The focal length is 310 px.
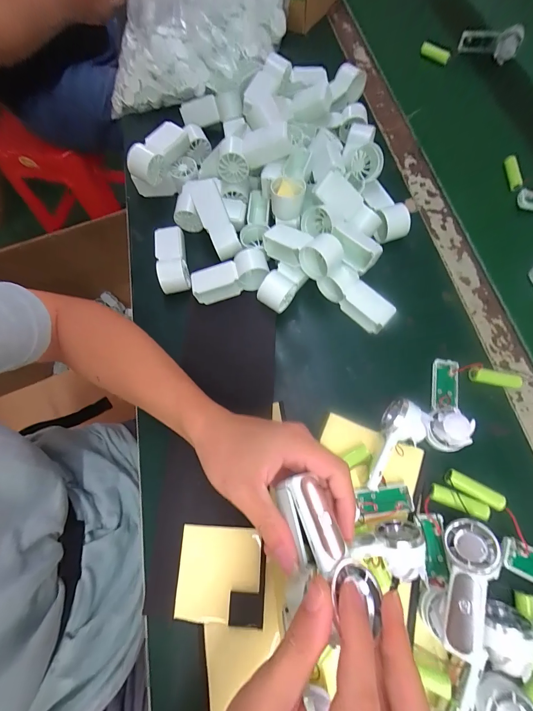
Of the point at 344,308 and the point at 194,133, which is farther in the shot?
the point at 194,133

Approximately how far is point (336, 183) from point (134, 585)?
53.1 cm

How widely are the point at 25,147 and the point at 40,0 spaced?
0.441 meters

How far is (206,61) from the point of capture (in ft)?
1.603

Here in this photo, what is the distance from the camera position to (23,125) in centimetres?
77.4

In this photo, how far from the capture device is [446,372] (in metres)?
0.333

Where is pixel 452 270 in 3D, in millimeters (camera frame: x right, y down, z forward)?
(234, -107, 387)

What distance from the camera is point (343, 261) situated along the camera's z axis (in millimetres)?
343

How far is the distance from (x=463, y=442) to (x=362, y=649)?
0.667 ft

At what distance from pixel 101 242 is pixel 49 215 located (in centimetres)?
31.0

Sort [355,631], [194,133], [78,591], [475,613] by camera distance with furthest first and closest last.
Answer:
[194,133]
[78,591]
[475,613]
[355,631]

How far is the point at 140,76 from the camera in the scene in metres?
0.457

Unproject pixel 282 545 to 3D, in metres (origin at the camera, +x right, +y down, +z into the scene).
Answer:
(0.011, 0.132, 0.213)

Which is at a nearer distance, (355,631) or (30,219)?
(355,631)

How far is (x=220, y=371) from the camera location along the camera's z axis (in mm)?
425

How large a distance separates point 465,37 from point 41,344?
0.834 meters

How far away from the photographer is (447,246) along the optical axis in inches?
15.59

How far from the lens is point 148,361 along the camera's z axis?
0.993ft

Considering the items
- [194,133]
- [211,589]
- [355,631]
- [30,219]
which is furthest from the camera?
[30,219]

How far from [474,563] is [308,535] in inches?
6.24

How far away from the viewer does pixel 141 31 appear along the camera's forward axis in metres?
0.447

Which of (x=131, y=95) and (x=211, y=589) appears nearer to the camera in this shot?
(x=211, y=589)

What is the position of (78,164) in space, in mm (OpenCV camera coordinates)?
(-520, -527, 847)
